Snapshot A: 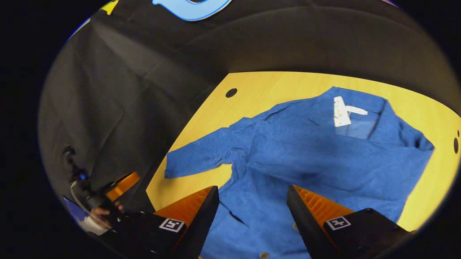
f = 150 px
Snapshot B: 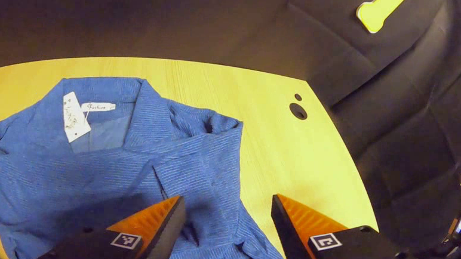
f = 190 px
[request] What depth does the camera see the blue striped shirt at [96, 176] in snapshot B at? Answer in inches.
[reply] Somewhere near 6.9 in.
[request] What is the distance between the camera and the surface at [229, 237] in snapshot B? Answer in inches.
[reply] About 7.7 in from the camera.
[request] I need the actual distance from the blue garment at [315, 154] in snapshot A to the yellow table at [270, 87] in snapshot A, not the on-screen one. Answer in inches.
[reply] ~12.2 in
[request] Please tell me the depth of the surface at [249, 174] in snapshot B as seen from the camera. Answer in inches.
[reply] That's 11.5 in.
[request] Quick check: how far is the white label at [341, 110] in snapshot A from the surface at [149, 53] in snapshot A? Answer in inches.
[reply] approx 32.8 in
